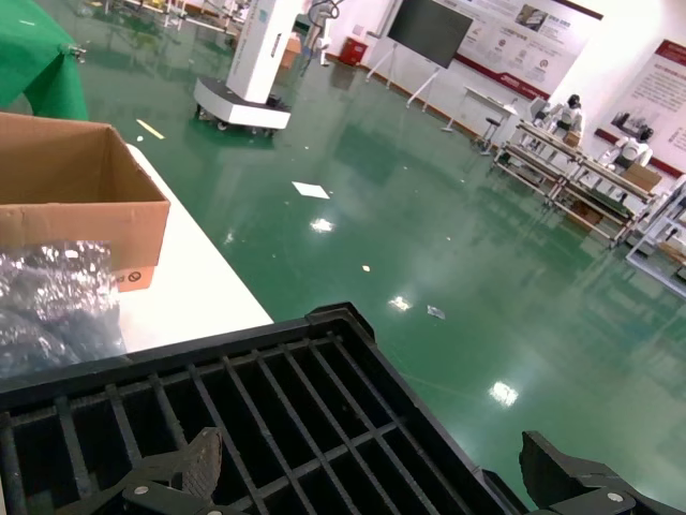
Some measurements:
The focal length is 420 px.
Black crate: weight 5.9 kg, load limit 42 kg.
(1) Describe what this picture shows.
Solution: It is a tilted view of a large room with a shiny green floor, with a black divided crate and a cardboard box up close, and white equipment, shelving and wall posters further back.
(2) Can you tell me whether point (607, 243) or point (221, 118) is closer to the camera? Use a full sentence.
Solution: Looking at point (607, 243) and point (221, 118), the camera sits closer to point (221, 118).
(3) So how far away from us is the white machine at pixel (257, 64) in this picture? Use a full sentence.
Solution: Seen from the camera, the white machine at pixel (257, 64) lies at a depth of 3.05 meters.
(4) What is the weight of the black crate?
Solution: The black crate weighs 5.9 kg.
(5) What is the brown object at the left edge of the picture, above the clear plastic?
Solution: An open cardboard box.
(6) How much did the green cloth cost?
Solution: I can't tell the green cloth's price from the photo.
